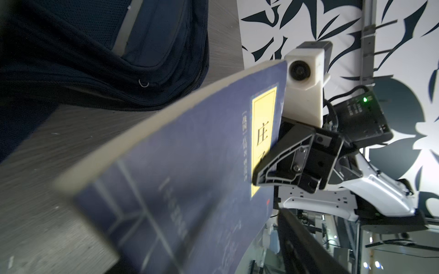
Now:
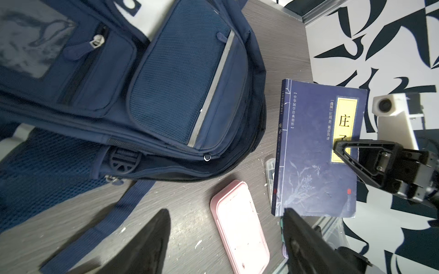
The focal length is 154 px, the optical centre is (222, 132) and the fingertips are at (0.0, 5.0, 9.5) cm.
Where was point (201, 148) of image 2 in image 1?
[134, 63]
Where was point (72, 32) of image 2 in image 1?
out of view
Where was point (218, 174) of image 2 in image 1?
[159, 106]
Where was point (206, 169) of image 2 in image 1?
[143, 98]
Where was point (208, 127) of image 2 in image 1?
[143, 36]
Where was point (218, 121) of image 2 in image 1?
[156, 34]
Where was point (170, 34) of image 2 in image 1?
out of view
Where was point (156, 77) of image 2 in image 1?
out of view
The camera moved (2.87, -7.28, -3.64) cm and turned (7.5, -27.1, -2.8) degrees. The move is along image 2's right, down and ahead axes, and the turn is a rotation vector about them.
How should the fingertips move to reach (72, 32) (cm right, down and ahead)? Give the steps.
Same point in image 1: out of view, so can't triangulate
Estimated depth: about 17.6 cm
Right of the camera: about -17.3 cm
Down from the camera: about -10.8 cm
Offset = (right, down, depth) - fingertips = (-17.3, -10.8, 17.6) - (0.0, 5.0, 9.5) = (-17.3, -15.8, 8.1) cm
Between the fingers? no
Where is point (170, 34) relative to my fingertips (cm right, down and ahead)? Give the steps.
Same point in image 1: out of view, so can't triangulate
Estimated depth: about 22.8 cm
Right of the camera: about -7.8 cm
Down from the camera: about -13.7 cm
Offset = (right, down, depth) - fingertips = (-7.8, -13.7, 22.8) - (0.0, 5.0, 9.5) = (-7.8, -18.7, 13.3) cm
Between the fingers? no
